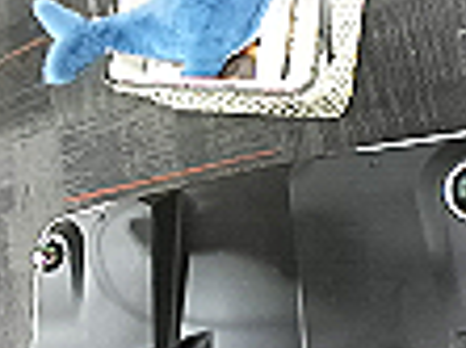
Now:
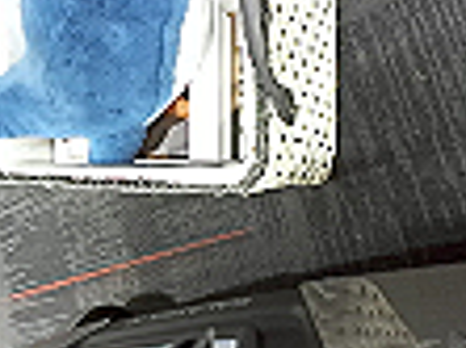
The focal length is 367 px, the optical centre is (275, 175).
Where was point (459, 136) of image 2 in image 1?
[432, 92]
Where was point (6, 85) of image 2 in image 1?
[141, 16]
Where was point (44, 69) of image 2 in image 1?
[179, 5]
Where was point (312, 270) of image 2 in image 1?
hidden
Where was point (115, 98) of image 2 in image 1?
[221, 32]
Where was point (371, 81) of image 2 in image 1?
[380, 52]
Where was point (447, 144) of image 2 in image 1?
[423, 97]
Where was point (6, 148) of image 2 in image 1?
[117, 64]
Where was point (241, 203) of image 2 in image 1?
[276, 130]
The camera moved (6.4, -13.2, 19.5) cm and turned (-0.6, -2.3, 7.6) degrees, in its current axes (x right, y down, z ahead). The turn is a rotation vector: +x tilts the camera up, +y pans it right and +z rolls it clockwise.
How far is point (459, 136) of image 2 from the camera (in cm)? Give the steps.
Match in image 1: (432, 92)
Lens distortion: small
Corrected for the turn = (432, 92) rotated by (0.6, 2.3, -7.6) degrees = (437, 65)
Disparity in y = 65 − 136 = -71 px
Pixels from centre = 65 − 175 = -110 px
Depth = (focal length × move down − pixels from centre × move ahead) ÷ disparity = (367 × (-13.2) − (-110) × 19.5) ÷ (-71) = (-4844.4 − (-2145)) ÷ (-71) = -2699.4 ÷ (-71) = 38.0 cm
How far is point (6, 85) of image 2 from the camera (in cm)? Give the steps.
Match in image 1: (141, 16)
Lens distortion: small
Corrected for the turn = (141, 16) rotated by (0.6, 2.3, -7.6) degrees = (137, 32)
Disparity in x = 137 − 6 = 131 px
Pixels from centre = 137 − 275 = -138 px
Depth = (focal length × move right − pixels from centre × move ahead) ÷ disparity = (367 × 6.4 − (-138) × 19.5) ÷ 131 = (2348.8 − (-2691)) ÷ 131 = 5039.8 ÷ 131 = 38.5 cm
